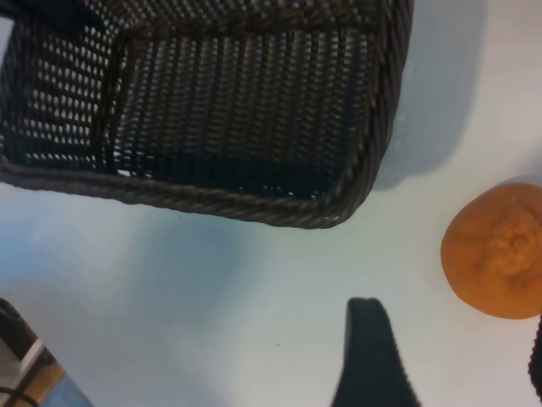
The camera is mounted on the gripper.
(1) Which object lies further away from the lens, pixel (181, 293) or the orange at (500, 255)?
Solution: The farther one is pixel (181, 293).
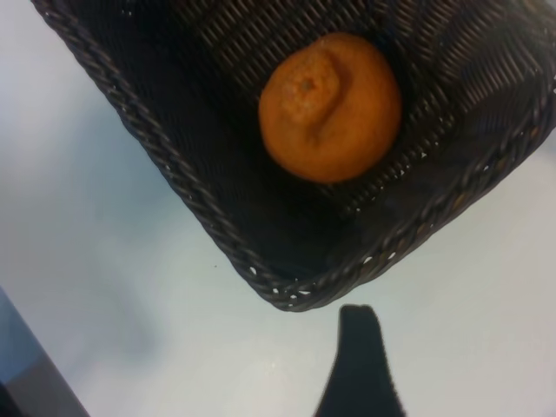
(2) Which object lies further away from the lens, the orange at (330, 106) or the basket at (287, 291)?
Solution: The farther one is the orange.
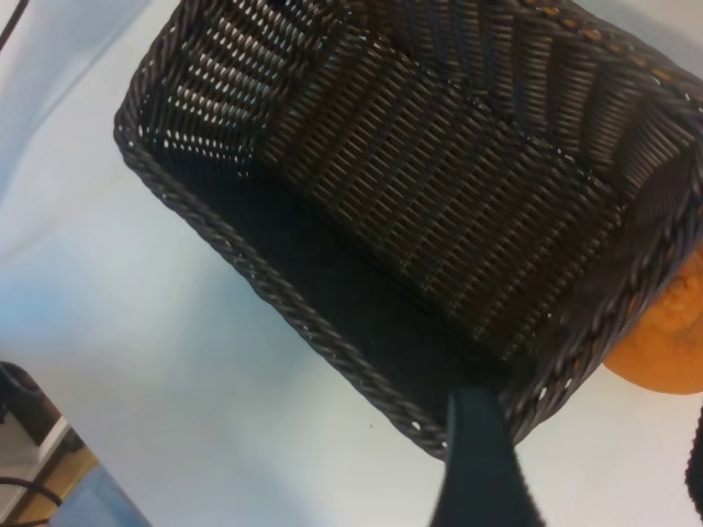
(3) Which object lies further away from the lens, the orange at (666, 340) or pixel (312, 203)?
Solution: The farther one is pixel (312, 203).
